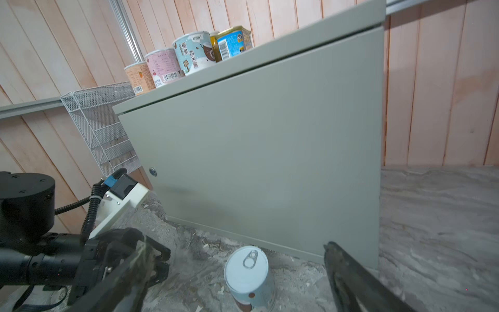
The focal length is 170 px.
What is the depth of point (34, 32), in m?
0.566
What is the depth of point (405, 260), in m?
0.286
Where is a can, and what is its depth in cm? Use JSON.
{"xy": [247, 272], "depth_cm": 27.9}
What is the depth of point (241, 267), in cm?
28.8
